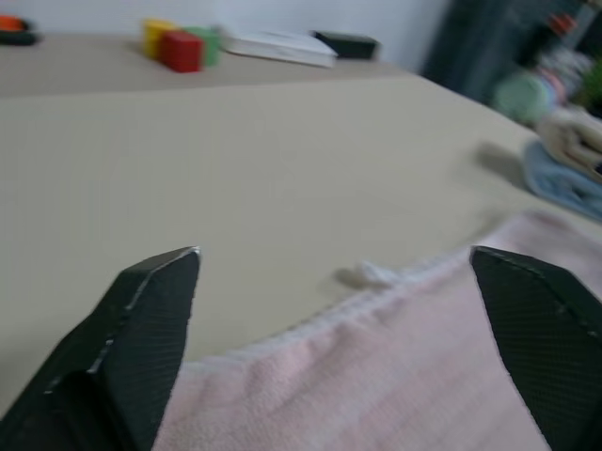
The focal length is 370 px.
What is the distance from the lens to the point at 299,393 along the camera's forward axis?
0.170 m

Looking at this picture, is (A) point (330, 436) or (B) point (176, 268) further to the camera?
(A) point (330, 436)

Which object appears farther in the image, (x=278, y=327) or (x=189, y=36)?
(x=189, y=36)

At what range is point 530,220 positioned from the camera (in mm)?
365

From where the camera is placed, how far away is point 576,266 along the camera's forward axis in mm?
316

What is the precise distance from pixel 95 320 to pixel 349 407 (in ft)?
0.453

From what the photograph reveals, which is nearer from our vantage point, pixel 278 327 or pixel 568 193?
pixel 278 327

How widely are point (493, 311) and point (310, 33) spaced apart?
822 millimetres

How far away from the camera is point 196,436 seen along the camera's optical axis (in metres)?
0.145

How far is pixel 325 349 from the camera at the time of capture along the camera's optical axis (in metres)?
0.192

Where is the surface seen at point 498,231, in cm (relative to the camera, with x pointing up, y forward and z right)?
(-0.5, 32.4, 17.4)

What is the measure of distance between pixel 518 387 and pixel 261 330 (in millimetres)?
134

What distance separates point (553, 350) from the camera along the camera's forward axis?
6.9 centimetres

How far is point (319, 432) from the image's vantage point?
6.22 inches

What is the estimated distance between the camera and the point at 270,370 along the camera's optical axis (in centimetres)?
17.5

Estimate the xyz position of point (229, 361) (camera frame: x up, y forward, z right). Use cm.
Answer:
(-6.4, 17.4, -3.3)

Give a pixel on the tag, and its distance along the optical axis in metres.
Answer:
[368,273], 0.245 metres
